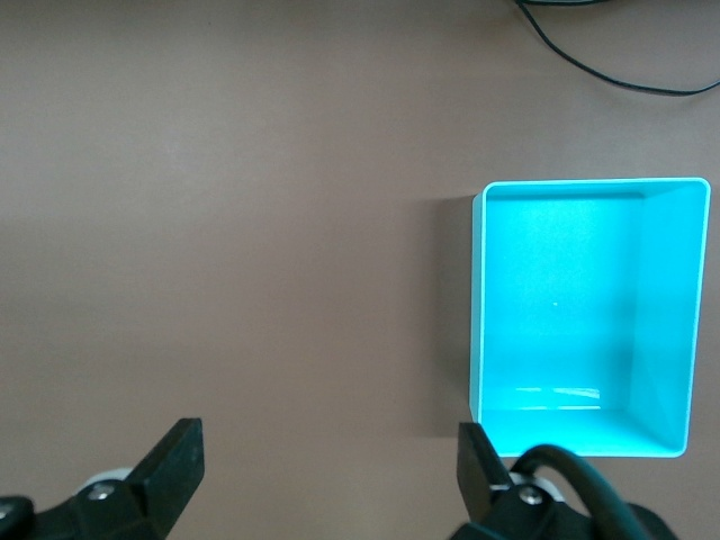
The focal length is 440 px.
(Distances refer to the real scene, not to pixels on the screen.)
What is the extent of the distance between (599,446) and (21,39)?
88.7cm

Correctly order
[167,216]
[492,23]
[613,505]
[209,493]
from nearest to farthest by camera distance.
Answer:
[613,505] < [492,23] < [167,216] < [209,493]

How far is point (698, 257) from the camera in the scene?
46.2cm

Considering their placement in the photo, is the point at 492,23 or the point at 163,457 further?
the point at 492,23

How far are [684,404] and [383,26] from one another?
566 mm

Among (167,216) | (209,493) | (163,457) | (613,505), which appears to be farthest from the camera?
(209,493)

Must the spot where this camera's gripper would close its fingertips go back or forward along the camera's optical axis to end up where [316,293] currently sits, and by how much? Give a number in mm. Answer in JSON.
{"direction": "forward", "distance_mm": 430}

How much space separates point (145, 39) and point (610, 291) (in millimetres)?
690

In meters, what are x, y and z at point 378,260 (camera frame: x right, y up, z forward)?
(0.021, 0.015, 0.584)

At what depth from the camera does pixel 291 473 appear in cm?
63.2

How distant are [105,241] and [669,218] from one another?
72.4 cm

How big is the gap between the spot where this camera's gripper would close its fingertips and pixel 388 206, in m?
0.44

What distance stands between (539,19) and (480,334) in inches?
15.55

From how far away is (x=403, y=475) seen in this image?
2.049 ft

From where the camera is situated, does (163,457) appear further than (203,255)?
No

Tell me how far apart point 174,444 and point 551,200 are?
0.54 m

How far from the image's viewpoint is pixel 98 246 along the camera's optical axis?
60.0cm

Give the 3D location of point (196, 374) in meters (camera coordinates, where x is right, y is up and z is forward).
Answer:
(-0.237, -0.146, 0.618)

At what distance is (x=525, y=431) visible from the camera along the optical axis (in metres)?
0.55

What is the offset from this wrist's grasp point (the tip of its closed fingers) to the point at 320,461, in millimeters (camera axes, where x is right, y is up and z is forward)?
(-51, -215, 464)

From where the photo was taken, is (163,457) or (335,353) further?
(335,353)

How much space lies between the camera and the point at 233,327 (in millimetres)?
607

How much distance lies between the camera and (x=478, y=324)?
48.9cm

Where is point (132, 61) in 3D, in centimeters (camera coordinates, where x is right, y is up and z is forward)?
(-30.1, 27.5, 56.3)

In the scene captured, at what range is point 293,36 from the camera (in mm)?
550

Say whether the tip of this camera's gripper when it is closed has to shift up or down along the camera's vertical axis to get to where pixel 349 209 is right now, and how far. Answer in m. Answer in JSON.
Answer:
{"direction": "up", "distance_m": 0.142}

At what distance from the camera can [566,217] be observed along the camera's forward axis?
560 millimetres
